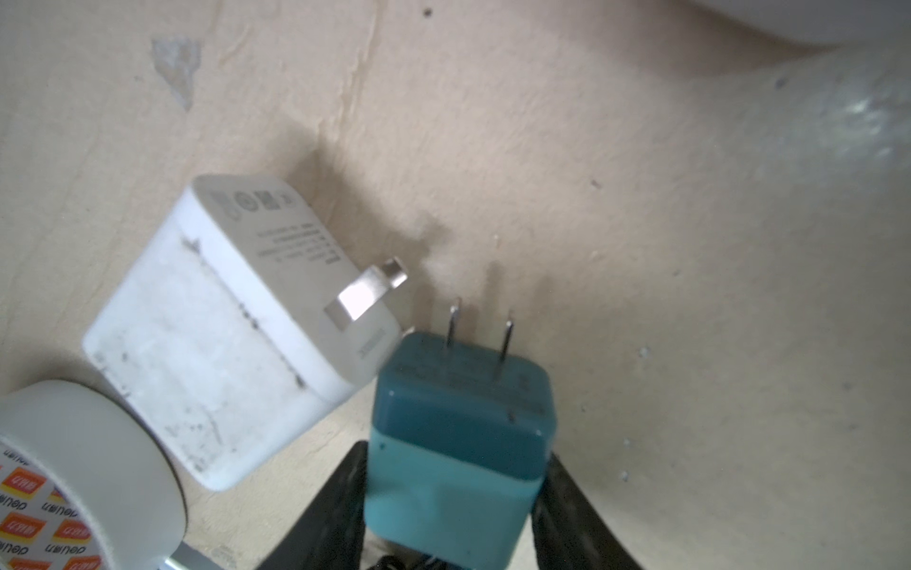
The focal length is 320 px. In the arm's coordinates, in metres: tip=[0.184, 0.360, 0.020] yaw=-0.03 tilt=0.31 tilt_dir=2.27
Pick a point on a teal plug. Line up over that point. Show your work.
Teal plug: at (463, 430)
Going straight down, the gripper lands at: (446, 464)
Offset right in the picture ~ 0.007 m
Offset up in the picture ~ 0.026 m
Picture right, in the arm's axes = (cos(yaw), sin(yaw)) = (cos(-0.03), sin(-0.03)) = (1.000, -0.030)
Picture up, in the arm's axes = (-sin(yaw), cos(yaw)) = (0.030, 1.000)
Move = offset right * picture right + offset up * picture up = 0.007 * (1.000, -0.030) + 0.026 * (0.030, 1.000) = (0.008, 0.026) m
New position = tip + move = (0.184, 0.360) + (0.008, 0.026) = (0.192, 0.386) m
Distance to move = sqrt(0.008**2 + 0.026**2) = 0.027 m
Lined up to begin with (within 0.02 m)? 0.027 >= 0.02, so no
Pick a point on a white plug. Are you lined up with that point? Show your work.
White plug: at (229, 343)
Going straight down, the gripper lands at: (446, 464)
Offset right in the picture ~ -0.042 m
Offset up in the picture ~ 0.043 m
Picture right, in the arm's axes = (cos(yaw), sin(yaw)) = (cos(-0.03), sin(-0.03)) = (1.000, -0.030)
Picture up, in the arm's axes = (-sin(yaw), cos(yaw)) = (0.030, 1.000)
Move = offset right * picture right + offset up * picture up = -0.042 * (1.000, -0.030) + 0.043 * (0.030, 1.000) = (-0.041, 0.044) m
New position = tip + move = (0.184, 0.360) + (-0.041, 0.044) = (0.143, 0.404) m
Distance to move = sqrt((-0.041)**2 + 0.044**2) = 0.060 m
Lined up (within 0.02 m)? 0.060 >= 0.02, so no
